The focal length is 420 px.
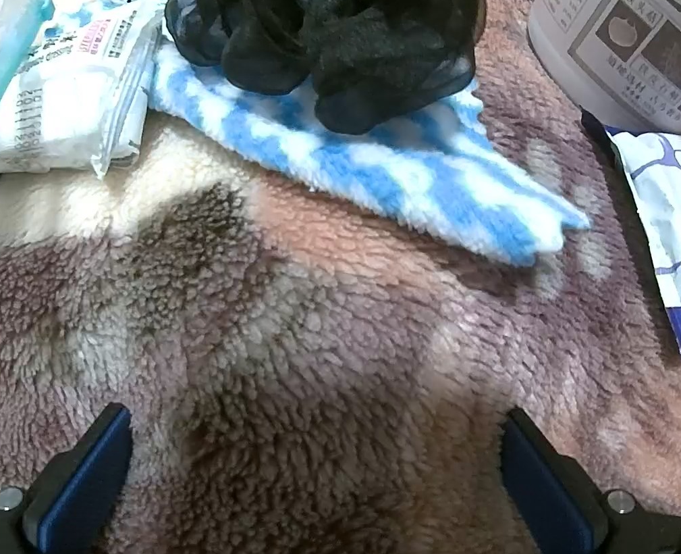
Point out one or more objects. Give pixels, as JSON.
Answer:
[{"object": "blue-and-white fleece cloth", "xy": [382, 166]}, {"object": "white tissue pack", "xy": [71, 92]}]

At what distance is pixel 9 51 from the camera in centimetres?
13.7

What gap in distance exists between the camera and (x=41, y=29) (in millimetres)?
145

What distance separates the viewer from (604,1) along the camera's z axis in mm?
123

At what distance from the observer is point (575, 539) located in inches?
2.41
